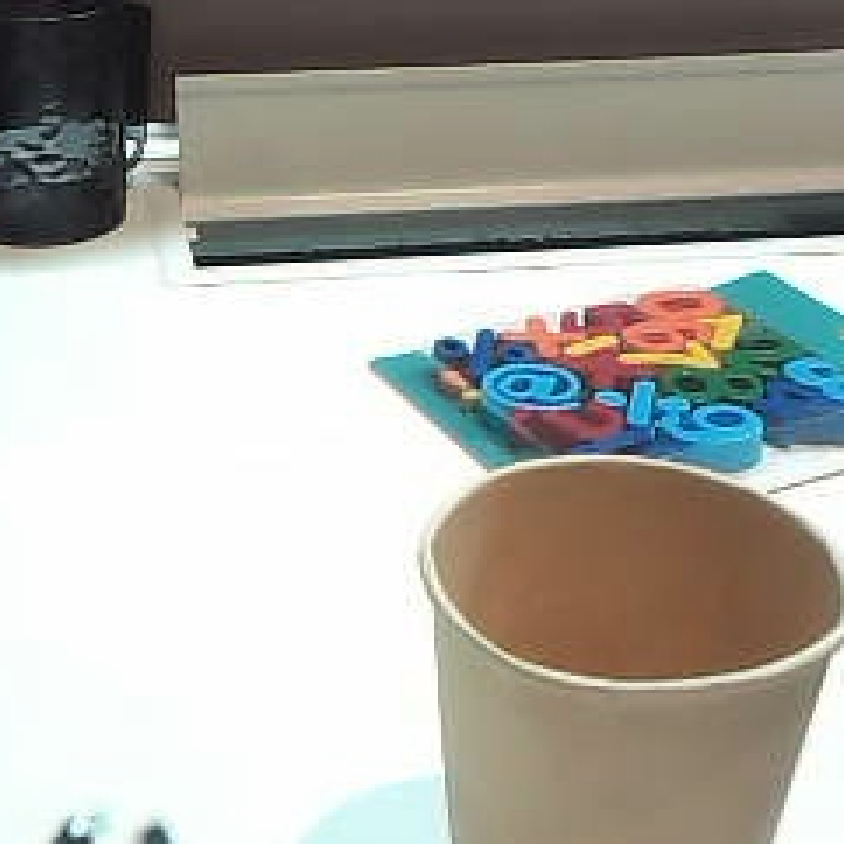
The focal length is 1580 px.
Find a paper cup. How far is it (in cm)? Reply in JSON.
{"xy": [642, 618], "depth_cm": 32.2}
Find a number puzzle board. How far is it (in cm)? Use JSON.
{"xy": [744, 379], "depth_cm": 52.5}
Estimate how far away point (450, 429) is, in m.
0.52
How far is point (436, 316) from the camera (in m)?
0.60
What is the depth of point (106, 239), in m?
0.67
